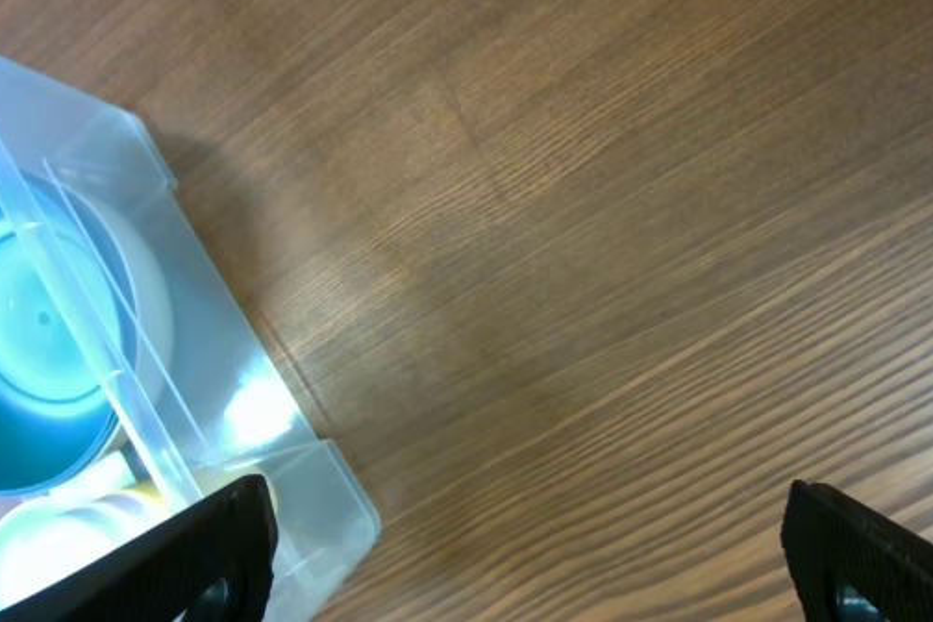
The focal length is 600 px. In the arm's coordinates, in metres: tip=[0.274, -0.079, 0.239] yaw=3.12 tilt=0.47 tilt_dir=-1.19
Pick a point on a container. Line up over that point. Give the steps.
Container: at (58, 149)
Where the gripper would land: (631, 349)
Error right in the image ≈ -0.302 m
Error up in the image ≈ 0.106 m
Image right, in the arm's axes = (cos(yaw), sin(yaw)) = (cos(3.12), sin(3.12)) = (-1.000, 0.022)
Image up, in the arm's axes = (-sin(yaw), cos(yaw)) = (-0.022, -1.000)
Move = error right × image right + error up × image up = -0.302 × (-1.000, 0.022) + 0.106 × (-0.022, -1.000) = (0.300, -0.113) m
Target = tip + move = (0.274, -0.079) + (0.300, -0.113) = (0.574, -0.192) m
Distance to move = √(0.300² + (-0.113)²) = 0.321 m
Lined up already (within 0.02 m)? 0.321 ≥ 0.02, so no
